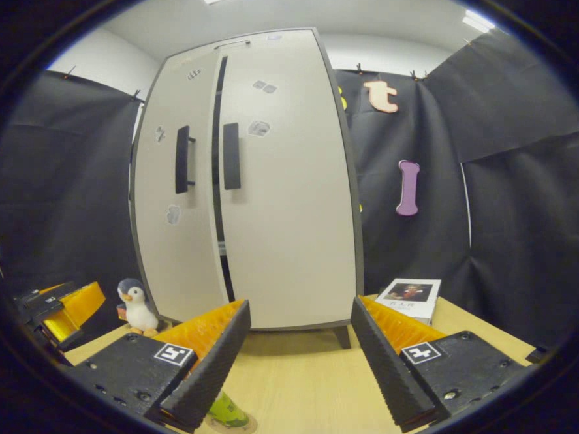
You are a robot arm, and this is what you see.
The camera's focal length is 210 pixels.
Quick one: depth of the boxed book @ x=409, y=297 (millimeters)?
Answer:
around 524 mm
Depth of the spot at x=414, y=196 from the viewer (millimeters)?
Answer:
around 869 mm
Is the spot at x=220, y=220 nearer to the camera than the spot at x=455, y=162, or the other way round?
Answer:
the spot at x=220, y=220
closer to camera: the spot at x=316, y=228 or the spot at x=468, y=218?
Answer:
the spot at x=316, y=228
